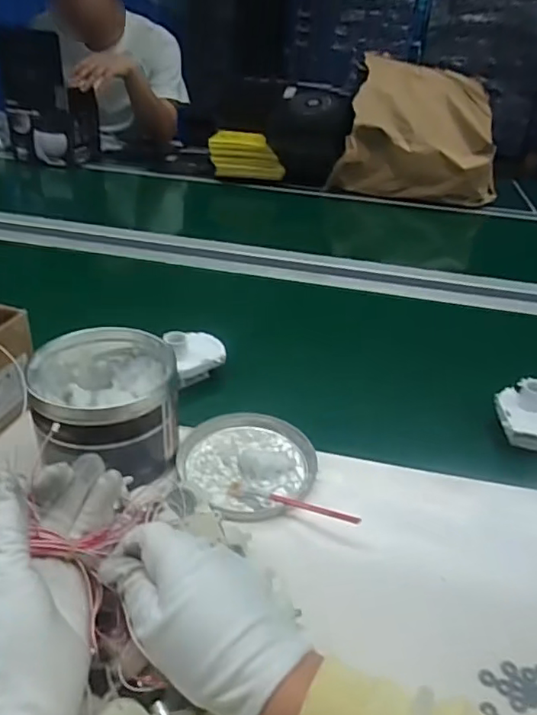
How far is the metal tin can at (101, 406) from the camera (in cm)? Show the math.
Edge pixels: (130, 327), (130, 488)
Real span ≈ 15.1 cm
Span in pixels = 488 - 327 = 161 px
Focal length ≈ 560 px
Distance = focal length · real span / span in pixels = 560 · 15.1 / 161 = 52.5 cm
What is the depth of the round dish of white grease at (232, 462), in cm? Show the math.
Edge pixels: (177, 468), (317, 468)
Real span ≈ 13.7 cm
Span in pixels = 317 - 177 = 140 px
Distance = focal length · real span / span in pixels = 560 · 13.7 / 140 = 54.8 cm
